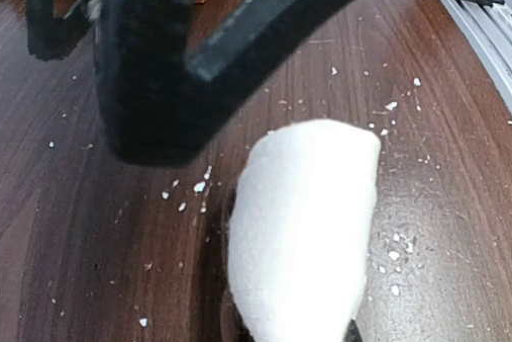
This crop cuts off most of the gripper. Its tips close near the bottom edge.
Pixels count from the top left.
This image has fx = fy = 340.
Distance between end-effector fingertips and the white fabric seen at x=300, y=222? 38 mm
